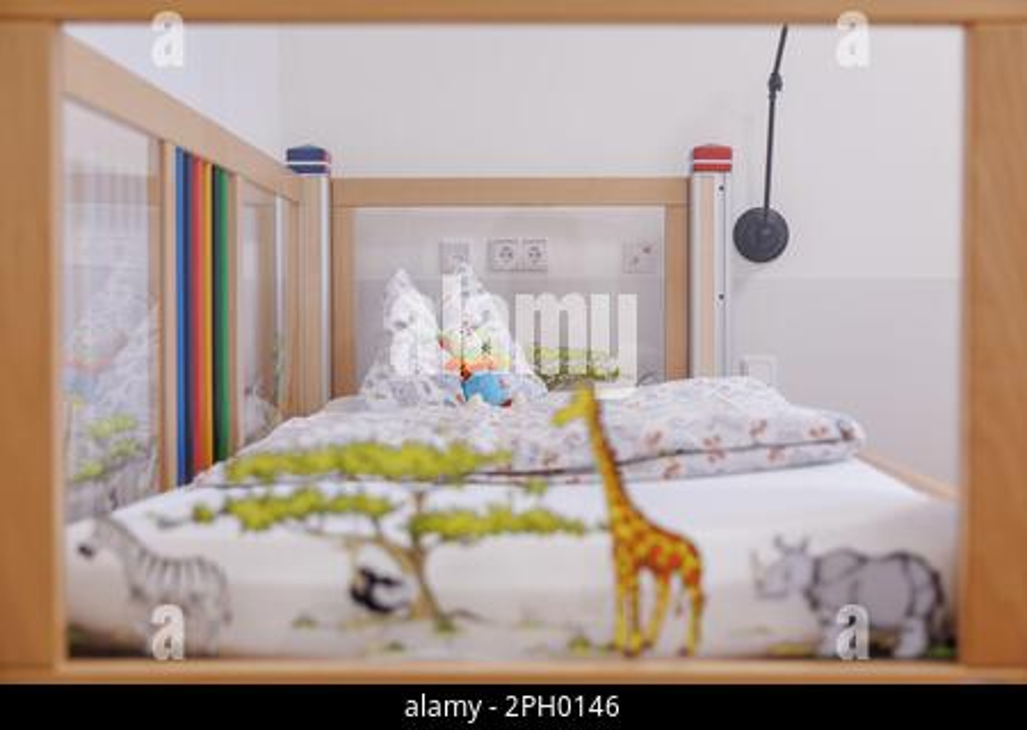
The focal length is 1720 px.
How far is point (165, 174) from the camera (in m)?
3.88
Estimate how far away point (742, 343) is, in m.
4.68
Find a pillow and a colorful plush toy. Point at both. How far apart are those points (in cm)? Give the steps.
Pillow: at (409, 354), depth ≈ 434.7 cm
Colorful plush toy: at (475, 366), depth ≈ 427.9 cm
Gap in the image plane ≈ 17.2 cm
Depth gap = 434.7 − 427.9 = 6.8 cm
Distance = √(gap in the image plane² + depth gap²) = √(17.2² + 6.8²) = 18.5 cm
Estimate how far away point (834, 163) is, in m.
4.71
